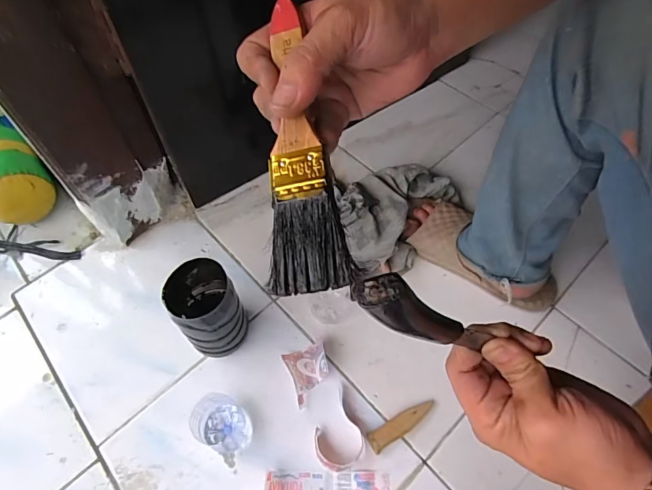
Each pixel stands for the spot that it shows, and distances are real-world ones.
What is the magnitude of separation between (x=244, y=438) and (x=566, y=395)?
44.4 cm

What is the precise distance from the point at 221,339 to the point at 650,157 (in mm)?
502

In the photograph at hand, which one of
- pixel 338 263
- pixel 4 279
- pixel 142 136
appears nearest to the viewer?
pixel 338 263

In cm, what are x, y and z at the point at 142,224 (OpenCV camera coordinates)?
(-31.8, -3.9, 73.7)

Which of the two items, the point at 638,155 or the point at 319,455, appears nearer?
the point at 638,155

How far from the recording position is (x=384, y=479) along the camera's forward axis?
0.56 meters

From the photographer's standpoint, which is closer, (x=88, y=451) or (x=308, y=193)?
(x=308, y=193)

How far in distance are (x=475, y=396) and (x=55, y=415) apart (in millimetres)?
631

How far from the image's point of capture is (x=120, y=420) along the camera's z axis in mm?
598

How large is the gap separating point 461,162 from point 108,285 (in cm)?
66.7

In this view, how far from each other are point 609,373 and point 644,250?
0.988ft

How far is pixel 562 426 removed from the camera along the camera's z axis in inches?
9.02

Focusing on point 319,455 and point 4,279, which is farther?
point 4,279

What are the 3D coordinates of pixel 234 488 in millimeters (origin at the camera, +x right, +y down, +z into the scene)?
(-113, 297, 549)

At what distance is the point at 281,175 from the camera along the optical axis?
0.710 feet

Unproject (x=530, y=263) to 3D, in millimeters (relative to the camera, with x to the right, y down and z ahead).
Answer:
(269, 23, 578)

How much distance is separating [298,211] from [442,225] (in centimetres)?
50.5

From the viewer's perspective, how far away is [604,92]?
367 mm

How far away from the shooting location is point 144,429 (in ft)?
1.94

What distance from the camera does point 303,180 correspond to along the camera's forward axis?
0.698 feet

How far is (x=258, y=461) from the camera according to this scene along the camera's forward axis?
0.56 m

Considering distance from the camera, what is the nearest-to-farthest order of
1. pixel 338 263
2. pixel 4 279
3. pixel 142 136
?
pixel 338 263 < pixel 142 136 < pixel 4 279

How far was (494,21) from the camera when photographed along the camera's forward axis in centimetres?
28.4
